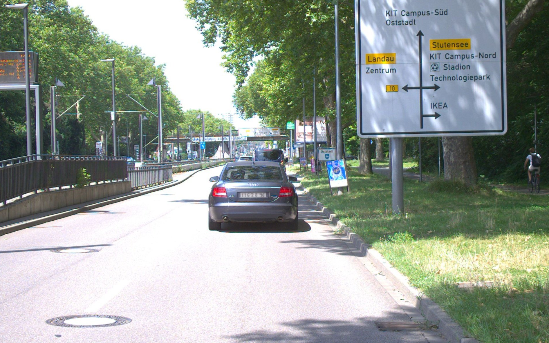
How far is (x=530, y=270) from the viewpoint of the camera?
36.9ft

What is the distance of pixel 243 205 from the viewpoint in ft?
62.4

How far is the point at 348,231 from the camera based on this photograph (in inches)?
770

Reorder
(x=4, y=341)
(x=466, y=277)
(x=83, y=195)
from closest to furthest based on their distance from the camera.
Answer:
(x=4, y=341), (x=466, y=277), (x=83, y=195)

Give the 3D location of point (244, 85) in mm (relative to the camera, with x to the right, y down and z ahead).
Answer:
(-2180, -6265, 72613)

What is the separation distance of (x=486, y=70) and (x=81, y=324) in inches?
570

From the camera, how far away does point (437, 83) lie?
21.8m

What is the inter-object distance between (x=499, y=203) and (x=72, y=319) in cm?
1635

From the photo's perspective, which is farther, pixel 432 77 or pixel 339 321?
pixel 432 77

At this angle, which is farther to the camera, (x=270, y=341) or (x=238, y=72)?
(x=238, y=72)

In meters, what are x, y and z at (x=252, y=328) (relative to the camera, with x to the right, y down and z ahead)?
(-0.20, 1.40, 8.91)

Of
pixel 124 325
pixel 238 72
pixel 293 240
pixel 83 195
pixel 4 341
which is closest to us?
pixel 4 341

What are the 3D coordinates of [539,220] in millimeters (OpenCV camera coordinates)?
(4814, 880, 18066)

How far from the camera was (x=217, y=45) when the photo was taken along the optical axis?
7575 centimetres

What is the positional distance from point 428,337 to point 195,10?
6922cm

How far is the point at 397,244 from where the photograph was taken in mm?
15052

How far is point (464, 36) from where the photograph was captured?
21.8 m

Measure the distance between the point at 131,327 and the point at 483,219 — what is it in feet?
35.6

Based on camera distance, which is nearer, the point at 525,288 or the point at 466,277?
the point at 525,288

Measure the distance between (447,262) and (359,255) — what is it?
326 centimetres

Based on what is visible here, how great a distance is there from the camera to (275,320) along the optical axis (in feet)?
31.2

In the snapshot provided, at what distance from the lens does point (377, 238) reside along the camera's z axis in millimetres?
16659

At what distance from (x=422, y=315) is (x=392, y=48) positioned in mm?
12893
